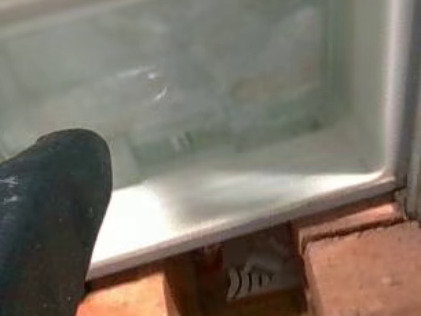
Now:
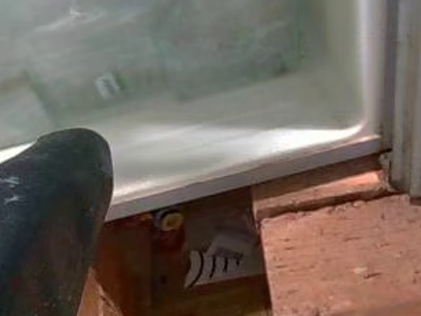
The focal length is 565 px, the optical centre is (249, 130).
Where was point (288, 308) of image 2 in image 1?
[335, 310]
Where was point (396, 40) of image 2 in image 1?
[415, 118]
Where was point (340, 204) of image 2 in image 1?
[366, 229]
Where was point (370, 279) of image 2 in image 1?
[394, 286]
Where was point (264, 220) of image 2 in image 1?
[309, 244]
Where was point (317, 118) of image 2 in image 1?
[347, 166]
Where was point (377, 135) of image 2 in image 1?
[393, 177]
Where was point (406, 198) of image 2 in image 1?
[416, 224]
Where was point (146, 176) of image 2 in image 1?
[219, 214]
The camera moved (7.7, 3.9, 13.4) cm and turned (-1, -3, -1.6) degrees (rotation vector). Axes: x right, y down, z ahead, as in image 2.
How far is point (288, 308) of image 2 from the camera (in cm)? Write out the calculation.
Same point in image 1: (335, 310)
Lens distortion: small
With the camera's turn undone = (335, 310) rotated by (1, 3, 1.6) degrees = (360, 304)
Parallax in x = 360 − 288 = 72 px
Pixels from centre = 360 − 249 = 111 px
Depth = (focal length × move right − pixels from centre × move ahead) ÷ parallax = (565 × 7.7 − 111 × 13.4) ÷ 72 = (4350.5 − 1487.4) ÷ 72 = 2863.1 ÷ 72 = 39.8 cm
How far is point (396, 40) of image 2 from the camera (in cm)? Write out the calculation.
Same point in image 1: (415, 118)
Lens distortion: small
With the camera's turn undone = (415, 118) rotated by (1, 3, 1.6) degrees = (448, 113)
Parallax in y = 113 − 40 = 73 px
Pixels from centre = 113 − 130 = -17 px
Depth = (focal length × move down − pixels from centre × move ahead) ÷ parallax = (565 × 3.9 − (-17) × 13.4) ÷ 73 = (2203.5 − (-227.8)) ÷ 73 = 2431.3 ÷ 73 = 33.3 cm
